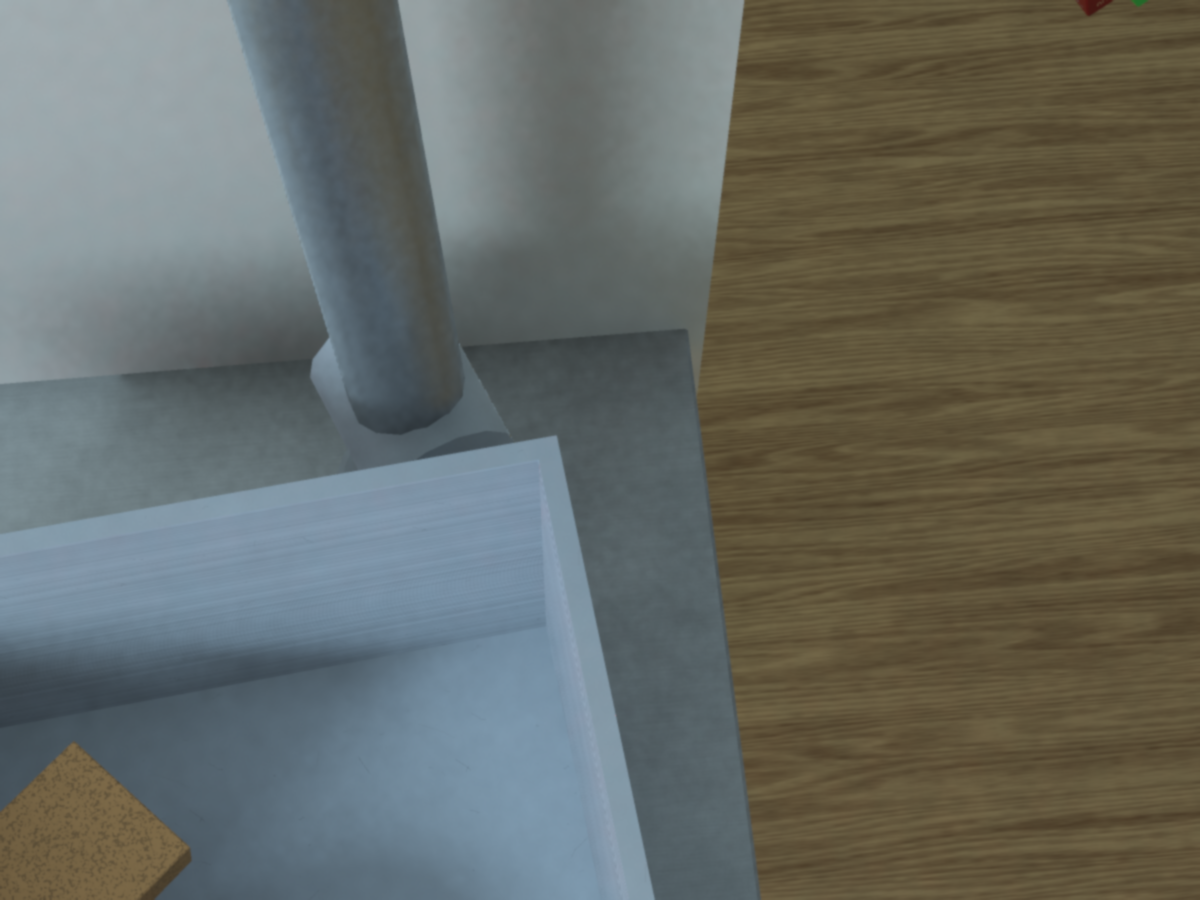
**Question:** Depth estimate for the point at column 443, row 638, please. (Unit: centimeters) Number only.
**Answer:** 106.7

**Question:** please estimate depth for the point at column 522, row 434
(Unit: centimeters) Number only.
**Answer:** 113.2

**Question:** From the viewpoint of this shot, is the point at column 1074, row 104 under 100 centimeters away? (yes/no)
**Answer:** no

